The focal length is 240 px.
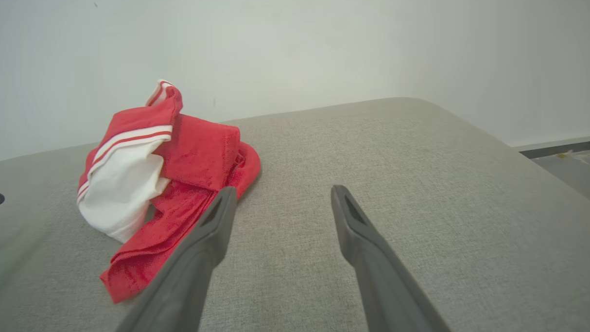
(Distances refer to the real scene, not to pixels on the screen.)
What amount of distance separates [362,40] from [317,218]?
20.64 inches

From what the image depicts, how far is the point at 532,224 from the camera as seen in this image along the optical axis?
7.91 inches

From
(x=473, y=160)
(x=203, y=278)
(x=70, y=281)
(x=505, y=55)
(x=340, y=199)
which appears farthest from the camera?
(x=505, y=55)

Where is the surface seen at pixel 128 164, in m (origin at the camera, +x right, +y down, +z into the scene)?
(-0.146, -0.001, 0.205)

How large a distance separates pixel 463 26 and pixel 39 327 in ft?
2.88

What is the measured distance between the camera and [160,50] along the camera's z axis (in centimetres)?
57.1

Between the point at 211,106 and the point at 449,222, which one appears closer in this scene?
the point at 449,222

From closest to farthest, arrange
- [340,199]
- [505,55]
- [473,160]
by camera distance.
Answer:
[340,199] < [473,160] < [505,55]

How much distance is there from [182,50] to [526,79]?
911 millimetres

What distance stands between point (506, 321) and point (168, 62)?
0.72m

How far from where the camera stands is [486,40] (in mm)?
598

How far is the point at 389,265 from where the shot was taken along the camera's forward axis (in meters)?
0.07

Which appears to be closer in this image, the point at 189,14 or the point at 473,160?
the point at 473,160

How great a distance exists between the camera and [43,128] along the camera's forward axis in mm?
629

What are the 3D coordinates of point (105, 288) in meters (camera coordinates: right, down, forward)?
(-0.162, 0.104, 0.186)

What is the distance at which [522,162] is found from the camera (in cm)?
27.7

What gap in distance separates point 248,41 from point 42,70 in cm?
51.6

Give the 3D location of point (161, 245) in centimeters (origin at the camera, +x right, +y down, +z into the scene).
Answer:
(-11.4, 6.7, 19.4)

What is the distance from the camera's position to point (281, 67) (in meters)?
0.61

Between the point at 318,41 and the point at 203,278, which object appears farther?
the point at 318,41

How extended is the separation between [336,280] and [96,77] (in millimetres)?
731

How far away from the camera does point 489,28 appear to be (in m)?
0.59

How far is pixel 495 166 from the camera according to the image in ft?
0.90
